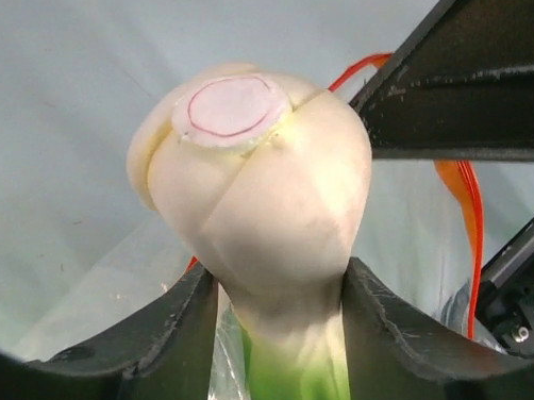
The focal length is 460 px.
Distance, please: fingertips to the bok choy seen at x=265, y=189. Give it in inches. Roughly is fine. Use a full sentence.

The distance separating the bok choy seen at x=265, y=189 from the fingertips is 2 inches.

